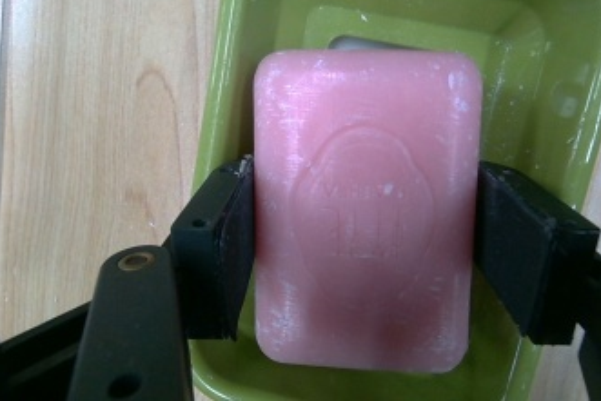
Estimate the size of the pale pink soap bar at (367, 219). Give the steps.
Actual span ≈ 6.5 cm
Endpoints: (367, 51), (367, 367)
Span in the image = 367 - 51 = 316 px
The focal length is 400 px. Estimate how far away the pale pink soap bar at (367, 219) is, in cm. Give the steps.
Depth = focal length · actual span / span in the image = 400 · 6.5 / 316 = 8.2 cm
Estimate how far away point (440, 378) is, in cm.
9.5
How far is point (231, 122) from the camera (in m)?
0.096
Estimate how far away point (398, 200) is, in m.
0.077
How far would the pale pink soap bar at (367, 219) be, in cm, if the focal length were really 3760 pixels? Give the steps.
Depth = focal length · actual span / span in the image = 3760 · 6.5 / 316 = 77.3 cm
